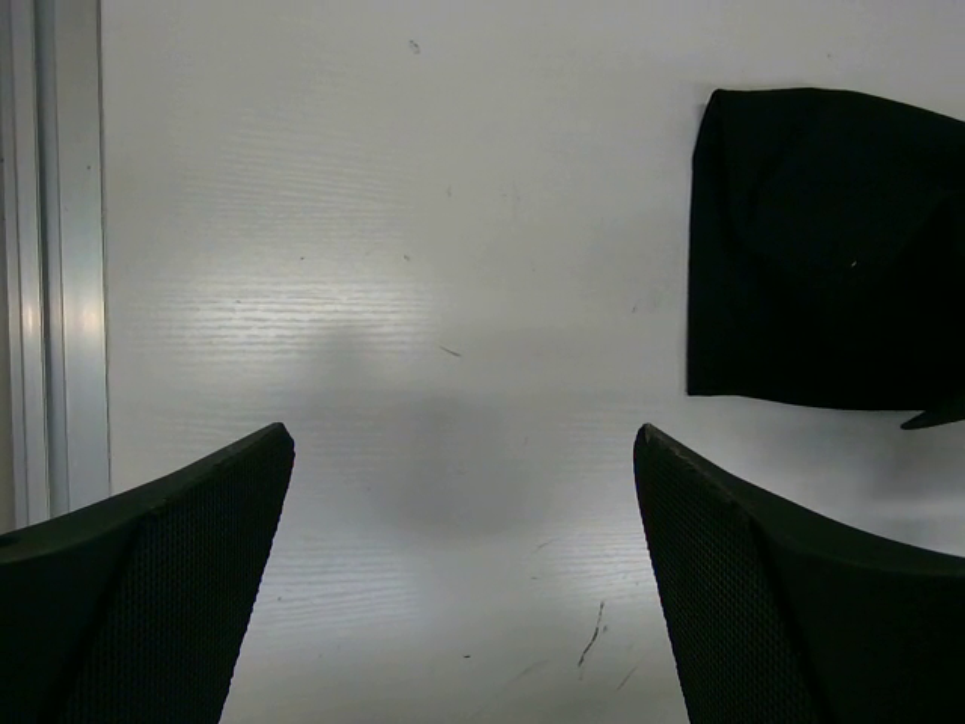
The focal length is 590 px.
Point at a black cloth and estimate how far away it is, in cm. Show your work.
Position in the image: (825, 302)
Opposite edges: (826, 91), (826, 406)
Size in the image = 406 - 91 = 315 px
Physical size ~ 20.5 cm
Depth = focal length * physical size / size in the image = 590 * 20.5 / 315 = 38.4 cm
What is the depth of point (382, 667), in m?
0.332
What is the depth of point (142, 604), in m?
0.084
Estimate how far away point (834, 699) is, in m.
0.067
